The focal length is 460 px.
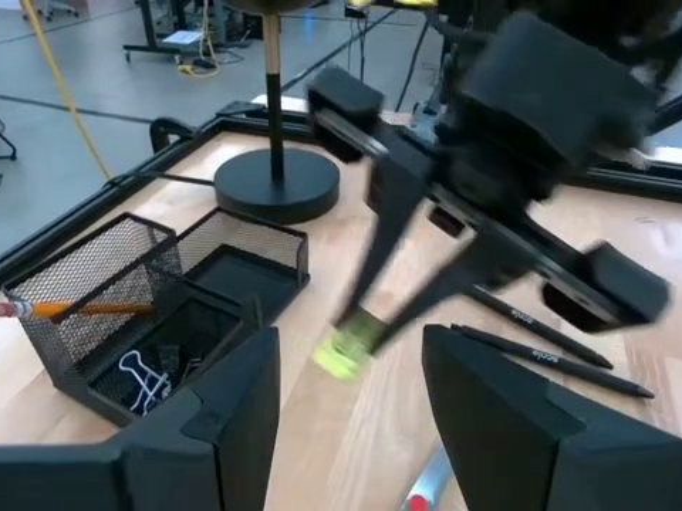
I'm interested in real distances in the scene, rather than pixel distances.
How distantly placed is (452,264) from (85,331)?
0.236m

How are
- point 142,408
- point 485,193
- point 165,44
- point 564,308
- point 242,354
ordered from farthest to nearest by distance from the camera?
point 165,44, point 142,408, point 564,308, point 485,193, point 242,354

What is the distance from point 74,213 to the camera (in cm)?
48.7

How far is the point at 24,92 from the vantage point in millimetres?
3466

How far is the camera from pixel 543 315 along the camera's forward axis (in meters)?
0.412

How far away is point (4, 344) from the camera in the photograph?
0.355 metres

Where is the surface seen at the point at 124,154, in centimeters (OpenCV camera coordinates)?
(-130.6, -61.2, 267.2)

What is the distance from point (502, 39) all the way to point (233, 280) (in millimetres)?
326

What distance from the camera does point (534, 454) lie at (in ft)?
0.211

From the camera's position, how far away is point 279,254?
0.435 metres

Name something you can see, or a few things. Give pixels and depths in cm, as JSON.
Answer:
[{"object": "orange pencil", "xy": [49, 308], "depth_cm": 24.8}, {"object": "binder clip", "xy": [139, 372], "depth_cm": 31.3}]

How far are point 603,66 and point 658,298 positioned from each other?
3.73 inches

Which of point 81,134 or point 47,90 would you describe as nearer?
point 81,134

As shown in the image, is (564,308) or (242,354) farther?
(564,308)

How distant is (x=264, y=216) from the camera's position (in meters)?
0.505

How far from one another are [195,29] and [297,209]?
480.8cm

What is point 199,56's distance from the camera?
4172mm

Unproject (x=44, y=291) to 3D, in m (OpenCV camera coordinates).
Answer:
(-0.193, 0.024, 0.283)
